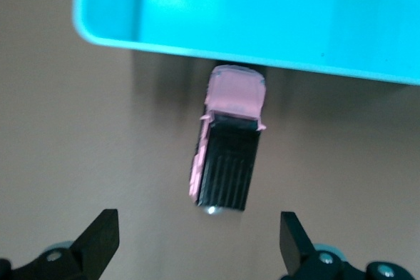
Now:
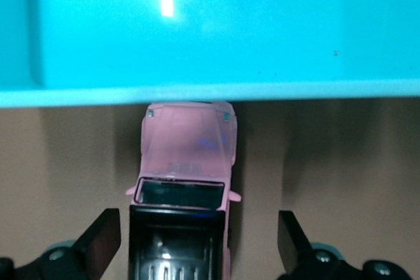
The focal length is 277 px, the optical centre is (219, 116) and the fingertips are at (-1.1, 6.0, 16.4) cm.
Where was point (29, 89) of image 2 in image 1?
[132, 42]
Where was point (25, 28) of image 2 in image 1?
[133, 2]
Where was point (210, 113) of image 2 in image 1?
[253, 78]
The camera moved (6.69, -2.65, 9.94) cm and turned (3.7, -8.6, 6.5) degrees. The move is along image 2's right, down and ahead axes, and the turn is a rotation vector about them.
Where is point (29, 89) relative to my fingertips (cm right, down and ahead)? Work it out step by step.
Match in image 1: (132, 42)
Lens distortion: small
With the camera's turn undone = (132, 42) rotated by (-3.7, 8.6, -6.5) degrees = (170, 71)
Shift in x = 170 - 29 = 141 px
Pixels from centre = 170 - 219 = -49 px
Depth = (focal length × move right - pixels from centre × move ahead) / shift = (277 × 6.69 - (-49) × 9.94) / 141 = (1853.13 - (-487.06)) / 141 = 2340.19 / 141 = 16.6 cm
Right of the camera ≈ -11.6 cm
Down from the camera ≈ -1.6 cm
Offset = (right, down, depth) - fingertips = (-11.6, -1.6, 16.6) - (-1.1, 6.0, 16.4) = (-10.5, -7.6, 0.2) cm
Is that point where the fingertips would close? no
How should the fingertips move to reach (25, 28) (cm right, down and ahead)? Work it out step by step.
Match in image 1: (133, 2)
Lens distortion: small
With the camera's turn undone = (133, 2) rotated by (-3.7, 8.6, -6.5) degrees = (168, 34)
Shift in x = 168 - 25 = 143 px
Pixels from centre = 168 - 219 = -51 px
Depth = (focal length × move right - pixels from centre × move ahead) / shift = (277 × 6.69 - (-51) × 9.94) / 143 = (1853.13 - (-506.94)) / 143 = 2360.07 / 143 = 16.5 cm
Right of the camera ≈ -11.8 cm
Down from the camera ≈ -5.3 cm
Offset = (right, down, depth) - fingertips = (-11.8, -5.3, 16.5) - (-1.1, 6.0, 16.4) = (-10.7, -11.3, 0.1) cm
Is that point where the fingertips would close? no
